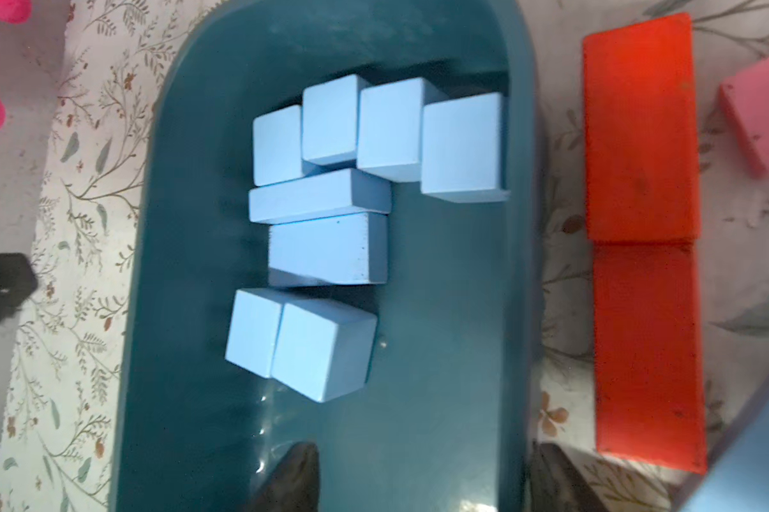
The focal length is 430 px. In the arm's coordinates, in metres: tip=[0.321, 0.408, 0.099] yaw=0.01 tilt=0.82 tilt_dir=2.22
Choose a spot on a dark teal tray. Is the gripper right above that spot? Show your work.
Dark teal tray: at (401, 9)
Where the gripper would land: (534, 405)
Gap right in the image ≈ -0.027 m
Gap up in the image ≈ 0.128 m
Image right, in the arm's axes = (cos(yaw), sin(yaw)) = (cos(0.01), sin(0.01)) = (1.000, 0.010)
Image up, in the arm's axes = (-sin(yaw), cos(yaw)) = (-0.010, 1.000)
Move = gap right × image right + gap up × image up = -0.027 × (1.000, 0.010) + 0.128 × (-0.010, 1.000) = (-0.028, 0.128) m
Goal = tip + move = (0.321, 0.408) + (-0.028, 0.128) = (0.293, 0.536) m
Distance to move = √((-0.028)² + 0.128²) = 0.131 m
Lined up (within 0.02 m)? 0.131 ≥ 0.02, so no
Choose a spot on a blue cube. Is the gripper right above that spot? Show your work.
Blue cube: at (329, 102)
Where the gripper would land: (534, 405)
Gap right in the image ≈ -0.067 m
Gap up in the image ≈ 0.109 m
Image right, in the arm's axes = (cos(yaw), sin(yaw)) = (cos(0.01), sin(0.01)) = (1.000, 0.010)
Image up, in the arm's axes = (-sin(yaw), cos(yaw)) = (-0.010, 1.000)
Move = gap right × image right + gap up × image up = -0.067 × (1.000, 0.010) + 0.109 × (-0.010, 1.000) = (-0.068, 0.108) m
Goal = tip + move = (0.321, 0.408) + (-0.068, 0.108) = (0.253, 0.516) m
Distance to move = √((-0.068)² + 0.108²) = 0.128 m
Lined up (within 0.02 m)? 0.128 ≥ 0.02, so no
